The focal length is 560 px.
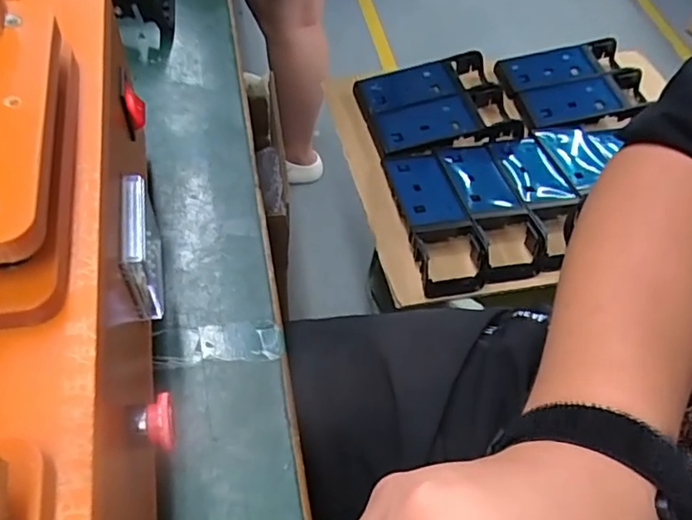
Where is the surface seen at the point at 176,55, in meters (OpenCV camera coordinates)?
(-0.133, -0.158, 0.451)

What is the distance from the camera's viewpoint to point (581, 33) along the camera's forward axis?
218.1 centimetres

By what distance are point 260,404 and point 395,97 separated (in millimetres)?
608

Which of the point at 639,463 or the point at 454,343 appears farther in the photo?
the point at 454,343

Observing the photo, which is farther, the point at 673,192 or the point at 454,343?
the point at 454,343

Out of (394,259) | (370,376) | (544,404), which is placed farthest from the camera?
(394,259)

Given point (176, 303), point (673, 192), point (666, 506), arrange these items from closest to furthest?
1. point (666, 506)
2. point (673, 192)
3. point (176, 303)

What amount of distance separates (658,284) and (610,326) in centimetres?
3.4

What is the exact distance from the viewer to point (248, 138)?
1.325 feet

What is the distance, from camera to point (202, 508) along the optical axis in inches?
10.18

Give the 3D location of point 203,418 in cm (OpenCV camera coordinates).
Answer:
(-7.4, 8.3, 28.4)

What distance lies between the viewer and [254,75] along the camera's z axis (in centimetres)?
137.7

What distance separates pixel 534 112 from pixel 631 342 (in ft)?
2.138

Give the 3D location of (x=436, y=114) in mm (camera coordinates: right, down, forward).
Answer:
(123, -198, 794)

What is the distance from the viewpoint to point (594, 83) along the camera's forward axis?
2.781ft

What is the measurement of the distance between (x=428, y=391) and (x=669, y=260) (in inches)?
7.43

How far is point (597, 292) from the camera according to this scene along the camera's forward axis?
268 millimetres

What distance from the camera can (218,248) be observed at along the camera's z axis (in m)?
0.349

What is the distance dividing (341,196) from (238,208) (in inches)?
36.30

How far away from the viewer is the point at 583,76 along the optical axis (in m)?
0.856

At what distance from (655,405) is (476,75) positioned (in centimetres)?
73.6

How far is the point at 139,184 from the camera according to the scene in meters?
0.266

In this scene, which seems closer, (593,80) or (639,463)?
(639,463)
